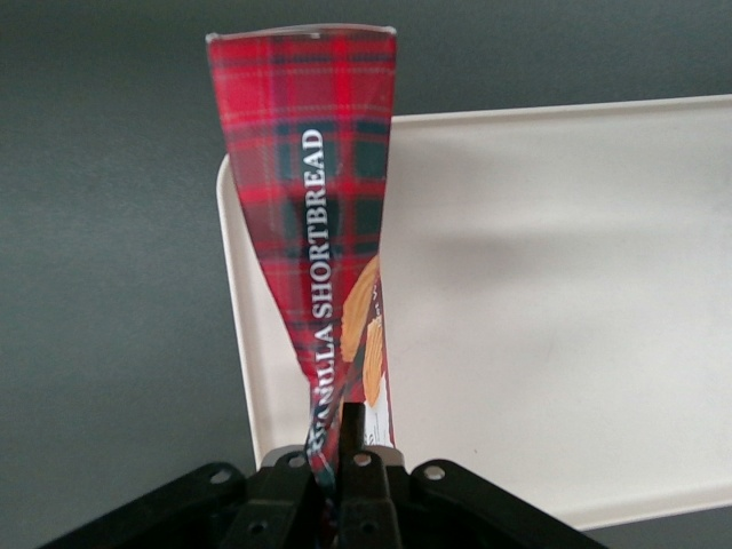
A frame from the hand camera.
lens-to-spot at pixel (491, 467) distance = 28 centimeters
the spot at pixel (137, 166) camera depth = 23 centimeters
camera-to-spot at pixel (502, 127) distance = 25 centimeters
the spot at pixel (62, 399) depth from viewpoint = 24 centimeters
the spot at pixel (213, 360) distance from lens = 25 centimeters
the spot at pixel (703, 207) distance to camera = 27 centimeters
